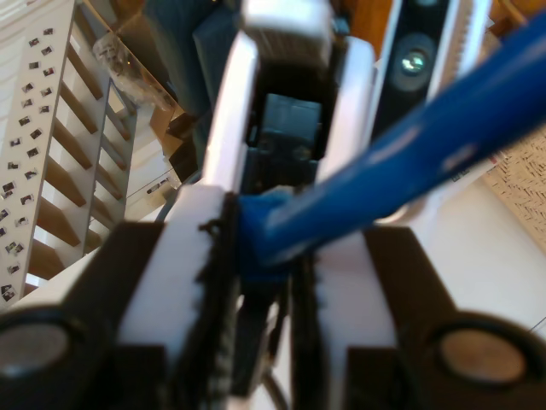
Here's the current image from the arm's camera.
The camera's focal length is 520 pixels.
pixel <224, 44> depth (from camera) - 2.11 m
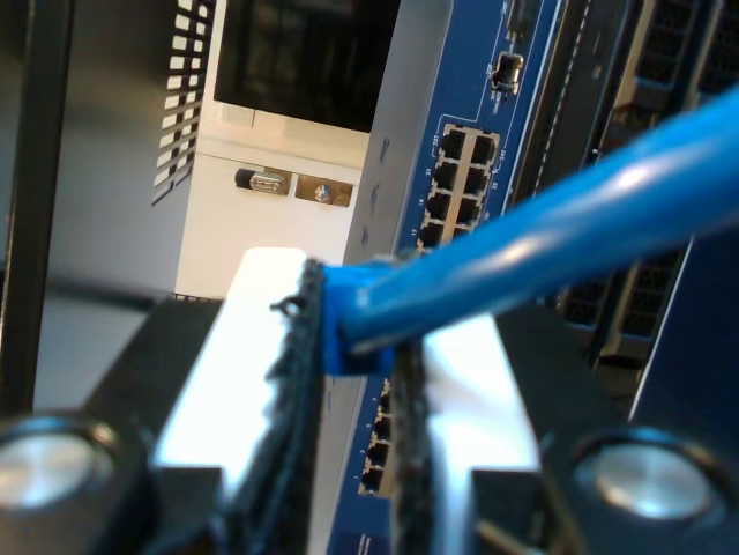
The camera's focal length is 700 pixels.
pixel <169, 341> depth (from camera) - 0.08 m
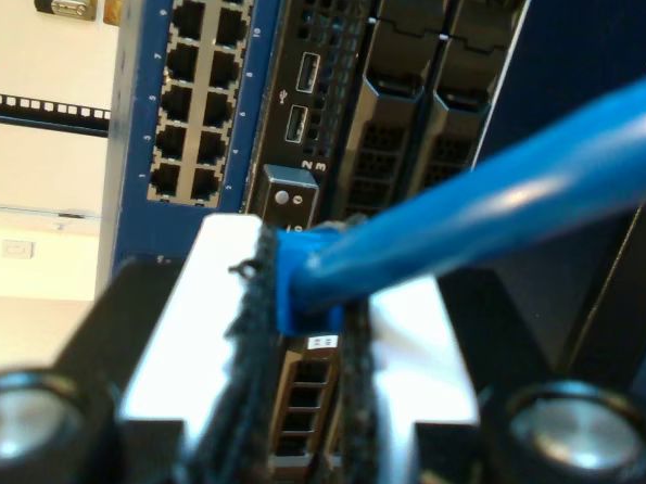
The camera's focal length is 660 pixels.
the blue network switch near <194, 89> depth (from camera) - 0.23 m
